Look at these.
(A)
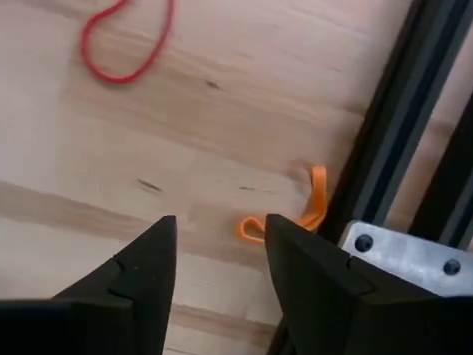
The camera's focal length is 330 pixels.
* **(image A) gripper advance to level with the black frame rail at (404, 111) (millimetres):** 59
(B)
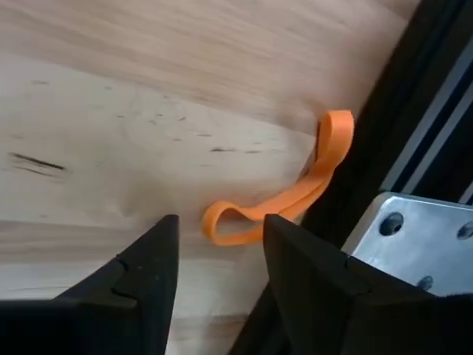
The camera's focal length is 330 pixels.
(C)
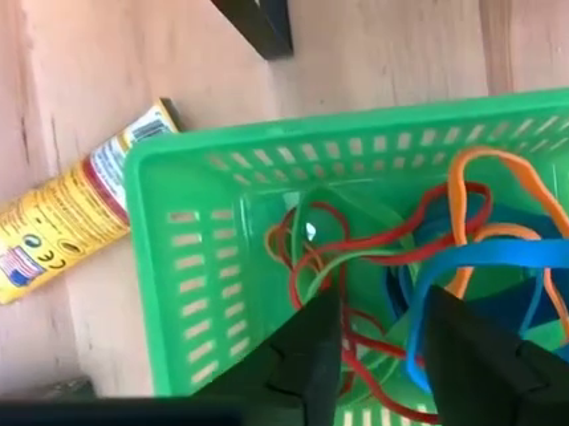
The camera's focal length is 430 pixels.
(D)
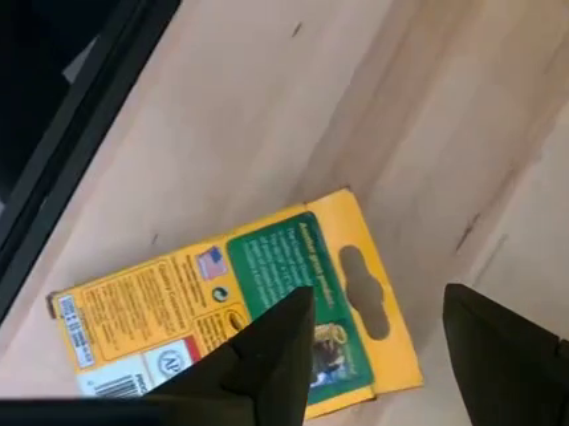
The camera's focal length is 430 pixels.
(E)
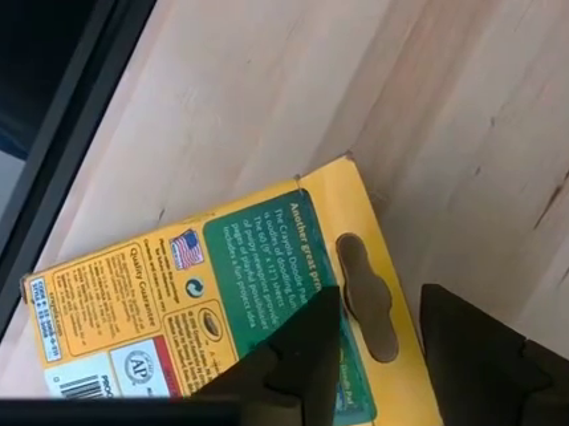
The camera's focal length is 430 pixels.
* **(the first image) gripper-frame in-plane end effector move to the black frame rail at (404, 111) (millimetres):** 87 to the right, then 32 up
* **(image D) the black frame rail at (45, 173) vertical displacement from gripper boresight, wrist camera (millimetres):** 23 up
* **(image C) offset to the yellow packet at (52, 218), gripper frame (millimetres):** 117 to the left, then 9 up, then 49 forward
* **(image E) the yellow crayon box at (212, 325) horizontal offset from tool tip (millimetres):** 48 to the left
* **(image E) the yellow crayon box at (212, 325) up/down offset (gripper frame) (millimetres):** 7 down
